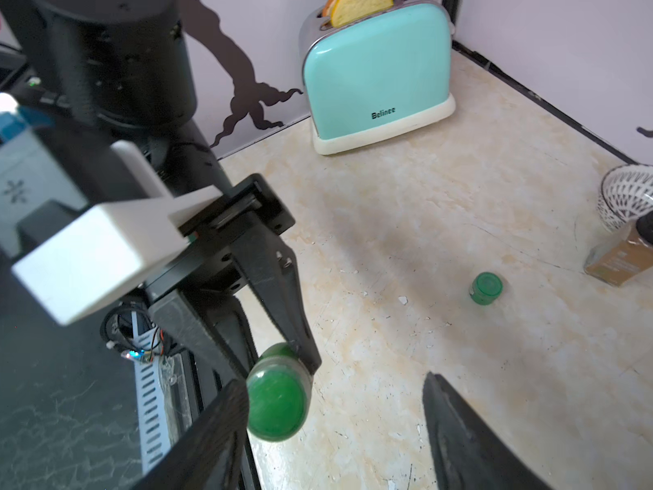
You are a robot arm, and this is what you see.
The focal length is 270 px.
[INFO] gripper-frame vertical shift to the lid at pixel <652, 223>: Down by 1.4 inches
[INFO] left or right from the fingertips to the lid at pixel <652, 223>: Right
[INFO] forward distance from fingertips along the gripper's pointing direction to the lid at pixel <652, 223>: 8.5 inches
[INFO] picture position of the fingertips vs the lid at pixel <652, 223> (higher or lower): Lower
